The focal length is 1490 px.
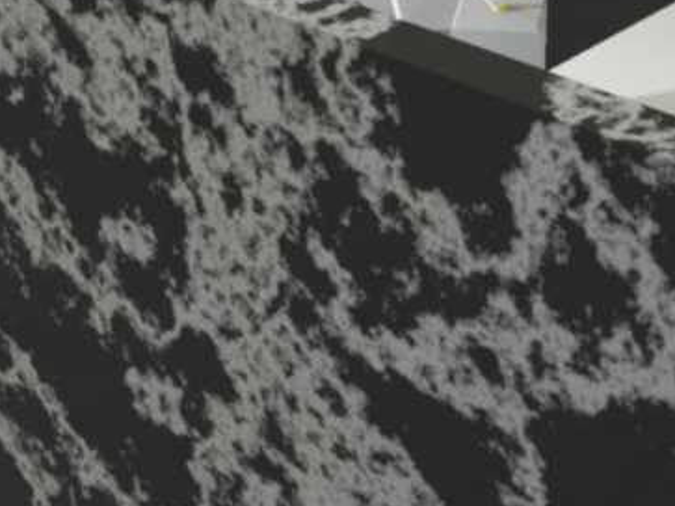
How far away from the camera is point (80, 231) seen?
556 millimetres

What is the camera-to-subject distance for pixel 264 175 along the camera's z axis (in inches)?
18.04

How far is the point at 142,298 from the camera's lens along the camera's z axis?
54.4cm

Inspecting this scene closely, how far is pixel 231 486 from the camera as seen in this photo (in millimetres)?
555
